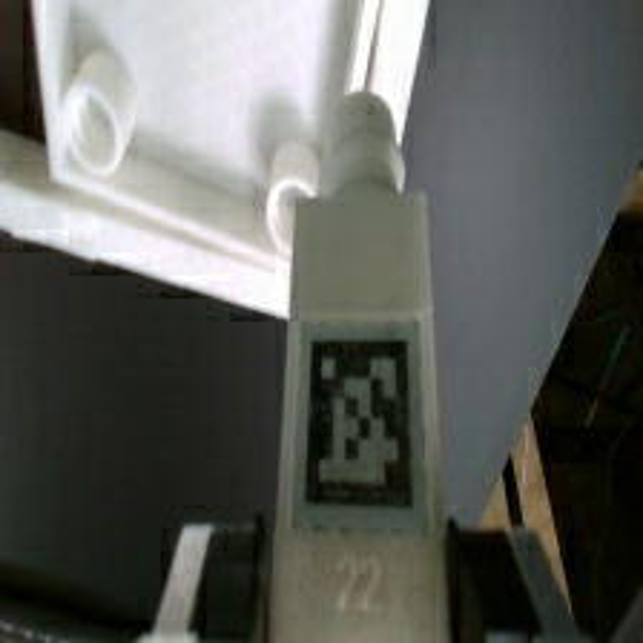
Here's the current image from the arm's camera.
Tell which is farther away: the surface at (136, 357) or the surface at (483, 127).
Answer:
The surface at (136, 357), it's more distant.
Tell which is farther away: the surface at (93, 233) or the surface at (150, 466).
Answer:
The surface at (150, 466), it's more distant.
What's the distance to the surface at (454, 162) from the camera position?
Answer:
The camera is 0.285 m from the surface at (454, 162).
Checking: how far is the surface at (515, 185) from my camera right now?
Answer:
Somewhere near 0.289 m.
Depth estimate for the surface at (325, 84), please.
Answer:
Somewhere near 0.265 m.
